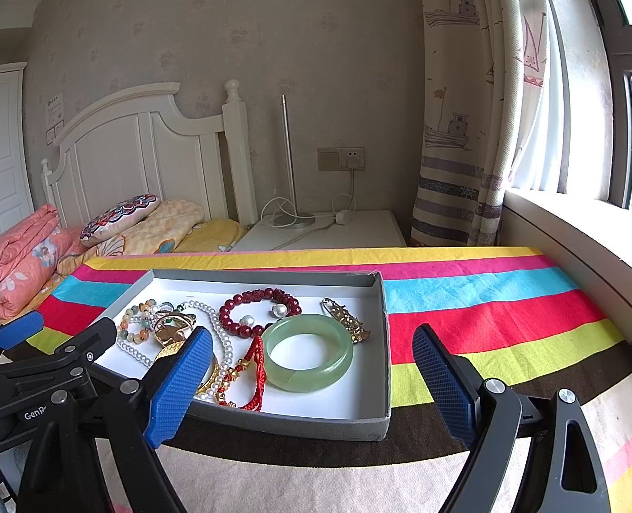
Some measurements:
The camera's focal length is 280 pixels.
What is the depth value of the point at (230,283)? Report lengths in cm. Digits only.
Answer:
31.2
From this vantage point, how far off is the striped cloth at (493,319)? Report lengths in cm. Digits only.
Answer:
23.8
What's the z-distance of the point at (88,324) from the camera? Report lengths in cm. Digits only.
Answer:
26.7
